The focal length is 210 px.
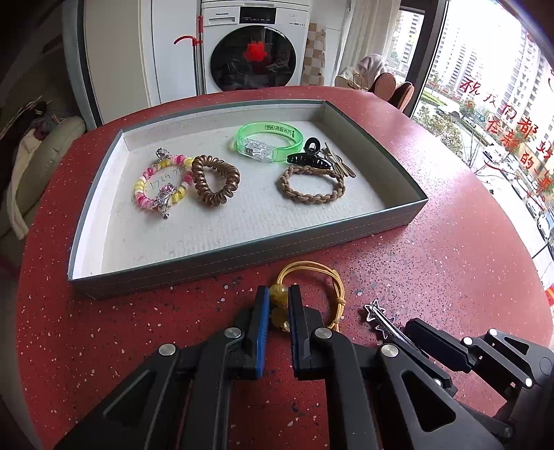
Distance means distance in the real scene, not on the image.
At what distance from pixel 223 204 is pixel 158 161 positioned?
0.097 meters

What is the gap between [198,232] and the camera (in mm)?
154

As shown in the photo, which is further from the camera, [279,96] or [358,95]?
[358,95]

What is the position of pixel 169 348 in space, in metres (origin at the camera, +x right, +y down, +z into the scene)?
(-0.042, 0.043, 0.066)

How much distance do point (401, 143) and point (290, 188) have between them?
25.3 cm

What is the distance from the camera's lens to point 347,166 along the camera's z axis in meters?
0.218

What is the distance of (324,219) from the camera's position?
172 millimetres

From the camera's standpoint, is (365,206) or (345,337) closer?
(345,337)

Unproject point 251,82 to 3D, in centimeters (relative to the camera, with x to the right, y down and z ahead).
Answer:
(-16.2, -89.8, 99.8)

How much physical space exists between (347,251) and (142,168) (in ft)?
0.747

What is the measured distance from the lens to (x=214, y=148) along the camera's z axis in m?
0.219

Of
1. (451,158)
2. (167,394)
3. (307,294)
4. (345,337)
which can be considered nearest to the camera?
(167,394)

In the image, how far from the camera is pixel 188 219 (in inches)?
6.29

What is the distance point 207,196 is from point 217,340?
11.8 centimetres

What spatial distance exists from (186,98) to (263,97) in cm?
15.6

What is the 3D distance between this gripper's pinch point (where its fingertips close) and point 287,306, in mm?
11

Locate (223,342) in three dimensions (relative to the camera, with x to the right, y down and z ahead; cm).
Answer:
(-2.2, 4.1, 7.4)

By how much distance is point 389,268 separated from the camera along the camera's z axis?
0.155m

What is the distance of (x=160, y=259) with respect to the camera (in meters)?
0.138

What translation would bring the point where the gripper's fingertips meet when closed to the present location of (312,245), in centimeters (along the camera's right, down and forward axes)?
(2.3, -2.8, 1.6)

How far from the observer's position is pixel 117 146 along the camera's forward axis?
18.4 centimetres

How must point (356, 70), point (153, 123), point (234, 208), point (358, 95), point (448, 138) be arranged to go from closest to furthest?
1. point (234, 208)
2. point (153, 123)
3. point (358, 95)
4. point (356, 70)
5. point (448, 138)

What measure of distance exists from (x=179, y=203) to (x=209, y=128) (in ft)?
0.446

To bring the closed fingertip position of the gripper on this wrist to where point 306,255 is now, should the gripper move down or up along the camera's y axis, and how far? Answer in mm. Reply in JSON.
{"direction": "up", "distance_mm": 21}

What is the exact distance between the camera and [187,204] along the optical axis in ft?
0.551

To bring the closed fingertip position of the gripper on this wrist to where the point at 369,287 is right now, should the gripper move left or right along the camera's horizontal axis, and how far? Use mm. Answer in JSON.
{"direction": "right", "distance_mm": 66}

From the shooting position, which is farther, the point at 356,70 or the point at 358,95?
the point at 356,70
